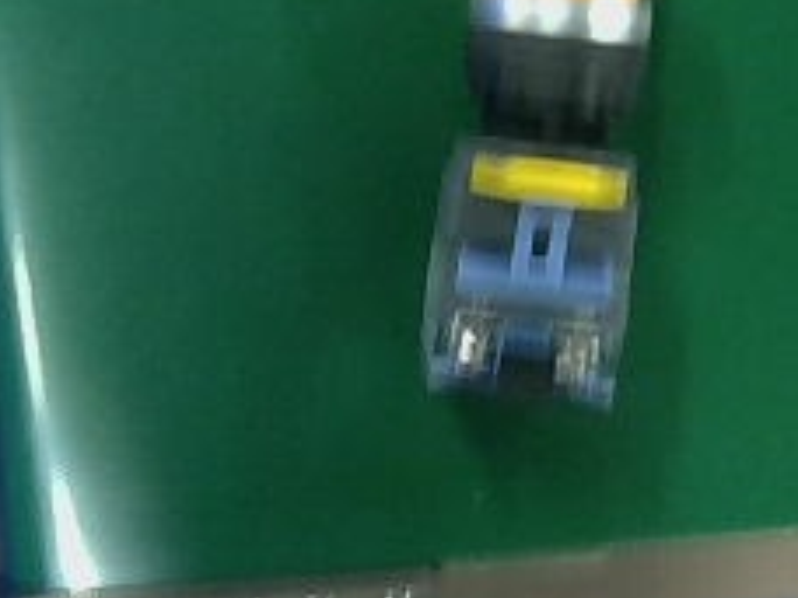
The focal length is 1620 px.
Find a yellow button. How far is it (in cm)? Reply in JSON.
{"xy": [547, 176], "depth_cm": 28.7}
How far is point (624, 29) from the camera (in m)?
0.29
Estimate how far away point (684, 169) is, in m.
0.30
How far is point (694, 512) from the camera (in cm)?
30.9
